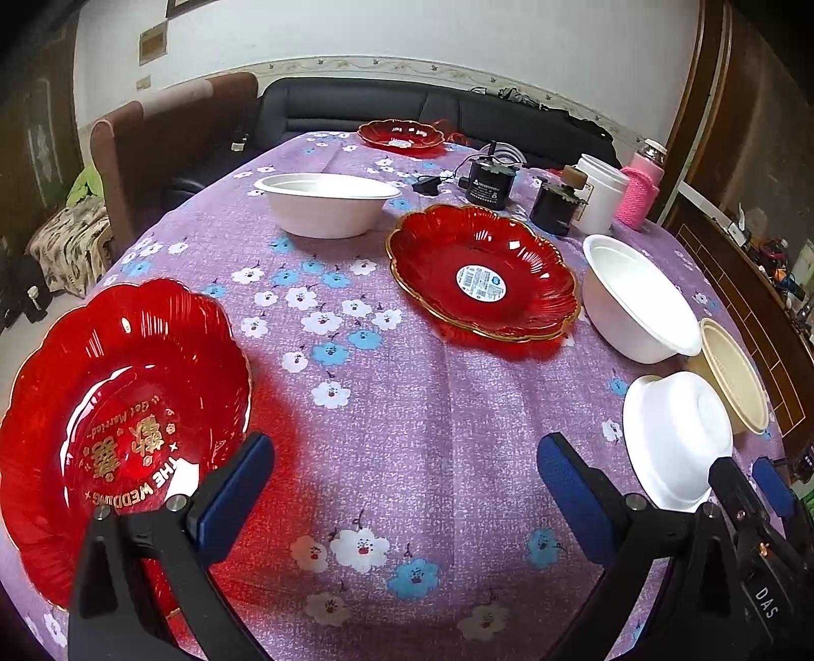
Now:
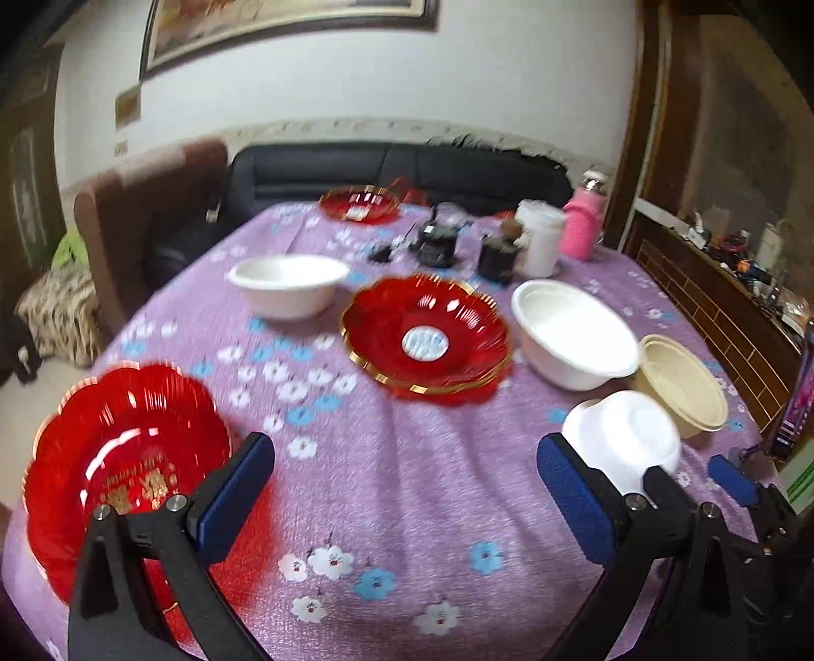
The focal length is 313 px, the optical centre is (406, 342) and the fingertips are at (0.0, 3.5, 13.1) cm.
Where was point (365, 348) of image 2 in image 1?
[414, 278]
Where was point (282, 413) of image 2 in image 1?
[307, 348]
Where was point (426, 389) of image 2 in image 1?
[488, 334]
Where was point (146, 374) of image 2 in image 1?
[145, 293]
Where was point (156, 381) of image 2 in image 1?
[157, 302]
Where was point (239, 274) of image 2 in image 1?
[267, 184]
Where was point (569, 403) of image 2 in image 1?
[629, 376]
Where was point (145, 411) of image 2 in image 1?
[141, 338]
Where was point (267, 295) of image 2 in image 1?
[299, 208]
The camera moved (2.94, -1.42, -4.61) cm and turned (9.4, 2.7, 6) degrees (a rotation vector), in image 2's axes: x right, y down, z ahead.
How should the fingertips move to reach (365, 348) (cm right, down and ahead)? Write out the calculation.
Same point in image 1: (414, 278)
Lens distortion: small
Corrected for the turn = (414, 278) rotated by (-9.4, -2.7, -6) degrees = (395, 330)
Shift in x = 395 - 365 = 30 px
Pixels from centre = 395 - 406 = -11 px
Depth = (focal length * move right - pixels from centre * move ahead) / shift = (313 * 2.94 - (-11) * (-4.61)) / 30 = (920.22 - 50.71) / 30 = 869.51 / 30 = 29.0 cm
Right of the camera = (x - centre x) * depth / focal length = (365 - 406) * 29.0 / 313 = -3.8 cm
Down from the camera = (y - centre y) * depth / focal length = (348 - 342) * 29.0 / 313 = 0.6 cm
From the fingertips = (right, down, depth) - fingertips = (-3.8, 0.6, 29.0) - (0.0, 3.5, 13.1) = (-3.8, -2.9, 15.9) cm
Would closing now pinch that exact spot? no
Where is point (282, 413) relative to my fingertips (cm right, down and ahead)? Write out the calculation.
Same point in image 1: (307, 348)
Lens distortion: too large to triangulate
Depth by eye ≈ 23.2 cm
Right of the camera ≈ -9.9 cm
Down from the camera ≈ 5.6 cm
From the fingertips = (right, down, depth) - fingertips = (-9.9, 5.6, 23.2) - (0.0, 3.5, 13.1) = (-9.9, 2.1, 10.1) cm
Would closing now pinch that exact spot? no
